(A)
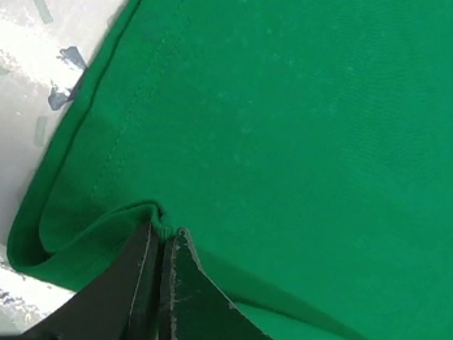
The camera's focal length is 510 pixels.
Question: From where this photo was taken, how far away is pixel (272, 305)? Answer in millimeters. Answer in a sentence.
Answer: I'd say 248mm.

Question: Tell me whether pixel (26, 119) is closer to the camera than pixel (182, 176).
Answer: Yes

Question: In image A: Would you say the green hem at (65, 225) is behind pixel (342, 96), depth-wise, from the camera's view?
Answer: No

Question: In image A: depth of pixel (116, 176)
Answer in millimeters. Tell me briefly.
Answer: Somewhere near 186mm.

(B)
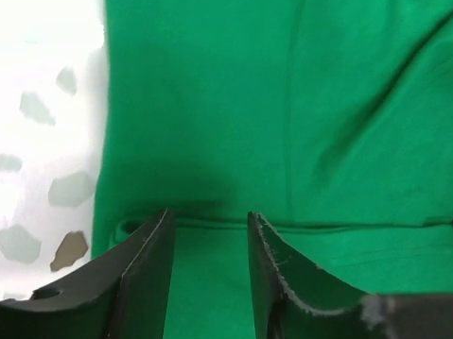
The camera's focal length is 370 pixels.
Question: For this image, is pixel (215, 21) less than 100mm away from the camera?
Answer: No

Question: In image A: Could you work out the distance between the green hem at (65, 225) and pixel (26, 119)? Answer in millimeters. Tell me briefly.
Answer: Around 41mm, point to point.

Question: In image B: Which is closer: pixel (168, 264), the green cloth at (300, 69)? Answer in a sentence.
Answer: Pixel (168, 264) is nearer.

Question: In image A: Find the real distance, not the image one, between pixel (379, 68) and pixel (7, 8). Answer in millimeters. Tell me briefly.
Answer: Roughly 172mm.

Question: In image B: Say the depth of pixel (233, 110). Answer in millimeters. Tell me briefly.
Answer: 171mm, roughly.

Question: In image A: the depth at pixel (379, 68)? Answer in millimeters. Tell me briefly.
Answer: Approximately 248mm.

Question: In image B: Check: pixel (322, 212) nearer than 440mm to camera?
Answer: Yes

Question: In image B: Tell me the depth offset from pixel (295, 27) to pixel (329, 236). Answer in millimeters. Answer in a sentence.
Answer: Pixel (329, 236) sits 36mm further back.

